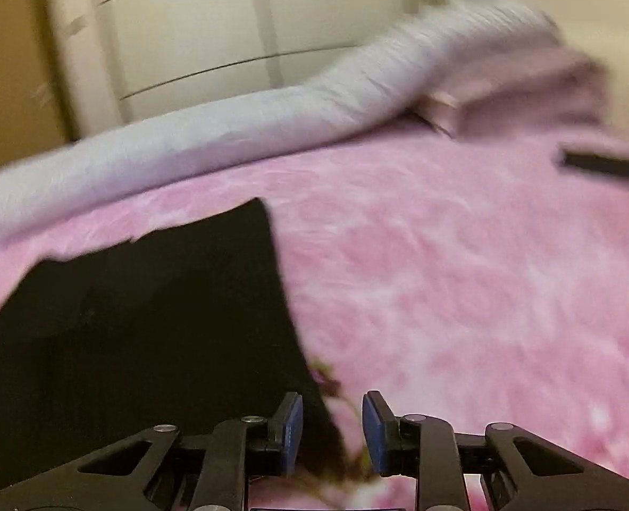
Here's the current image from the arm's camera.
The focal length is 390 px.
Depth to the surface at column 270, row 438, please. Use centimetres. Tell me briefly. That's 8.8 centimeters.
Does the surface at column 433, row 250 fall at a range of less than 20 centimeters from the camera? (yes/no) no
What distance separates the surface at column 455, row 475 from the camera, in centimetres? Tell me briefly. 6.3 centimeters.
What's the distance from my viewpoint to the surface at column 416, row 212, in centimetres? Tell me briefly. The surface at column 416, row 212 sits about 46.5 centimeters away.
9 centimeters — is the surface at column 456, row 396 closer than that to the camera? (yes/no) no
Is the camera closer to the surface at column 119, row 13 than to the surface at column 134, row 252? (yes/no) no
